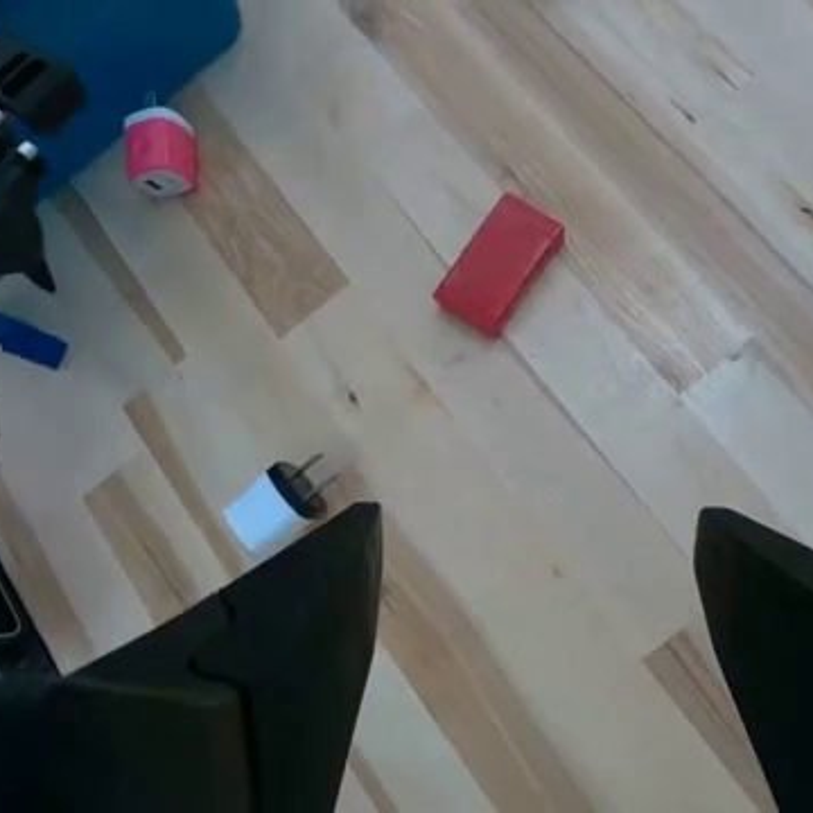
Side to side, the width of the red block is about 3.5 cm.
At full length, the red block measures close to 6.2 cm.
